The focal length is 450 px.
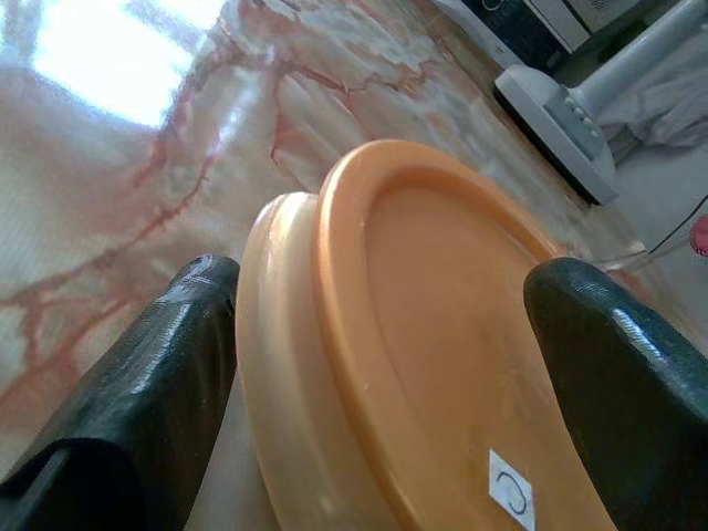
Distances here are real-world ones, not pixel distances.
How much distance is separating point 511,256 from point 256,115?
123 millimetres

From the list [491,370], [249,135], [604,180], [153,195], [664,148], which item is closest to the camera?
[491,370]

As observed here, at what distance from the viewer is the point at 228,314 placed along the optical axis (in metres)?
0.089

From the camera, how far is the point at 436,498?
65 mm

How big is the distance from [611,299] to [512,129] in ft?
1.719

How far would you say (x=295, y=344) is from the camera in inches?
2.96

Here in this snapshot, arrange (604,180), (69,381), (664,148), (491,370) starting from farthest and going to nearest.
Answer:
(664,148)
(604,180)
(491,370)
(69,381)

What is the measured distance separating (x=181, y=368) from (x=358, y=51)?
1.052 ft

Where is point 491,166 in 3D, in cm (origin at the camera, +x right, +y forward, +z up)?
(11.4, 38.5, 8.6)

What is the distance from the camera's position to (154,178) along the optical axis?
0.140 metres

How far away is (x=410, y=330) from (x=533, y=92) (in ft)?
1.853

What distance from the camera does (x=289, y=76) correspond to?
9.34 inches

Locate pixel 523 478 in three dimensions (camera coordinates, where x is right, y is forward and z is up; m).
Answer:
(0.033, 0.091, -0.043)

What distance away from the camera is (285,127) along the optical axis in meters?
0.206

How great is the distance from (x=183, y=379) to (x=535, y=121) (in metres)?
0.607

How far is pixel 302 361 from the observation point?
74 millimetres

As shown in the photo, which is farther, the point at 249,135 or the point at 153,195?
the point at 249,135

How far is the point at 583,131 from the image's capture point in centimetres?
59.0

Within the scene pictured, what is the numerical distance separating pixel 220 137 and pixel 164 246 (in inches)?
2.45

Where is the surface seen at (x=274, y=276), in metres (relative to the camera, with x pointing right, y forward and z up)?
(-0.016, 0.084, -0.002)

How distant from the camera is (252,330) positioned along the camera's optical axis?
0.259 feet

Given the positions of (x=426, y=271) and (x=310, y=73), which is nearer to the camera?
(x=426, y=271)

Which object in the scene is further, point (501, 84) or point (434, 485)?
point (501, 84)
